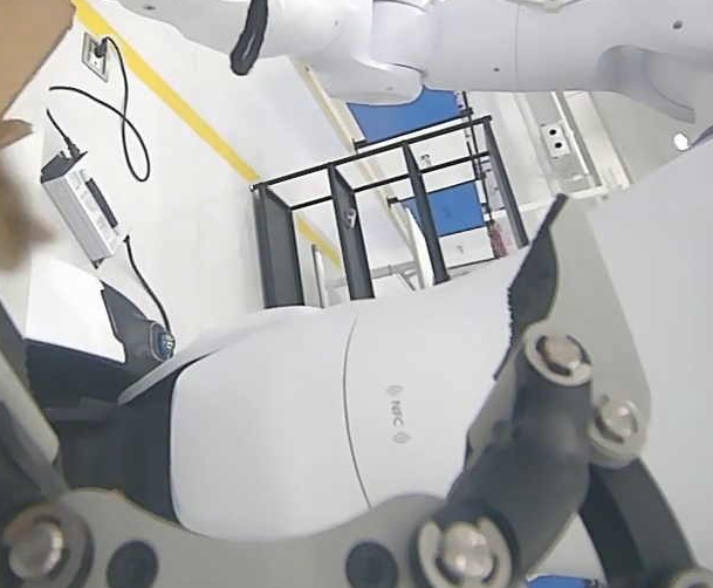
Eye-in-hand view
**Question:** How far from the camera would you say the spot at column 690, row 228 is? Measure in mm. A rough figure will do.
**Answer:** 340

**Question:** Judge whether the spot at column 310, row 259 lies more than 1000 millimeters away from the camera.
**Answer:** yes

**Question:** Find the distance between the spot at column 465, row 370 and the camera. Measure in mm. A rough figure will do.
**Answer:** 419

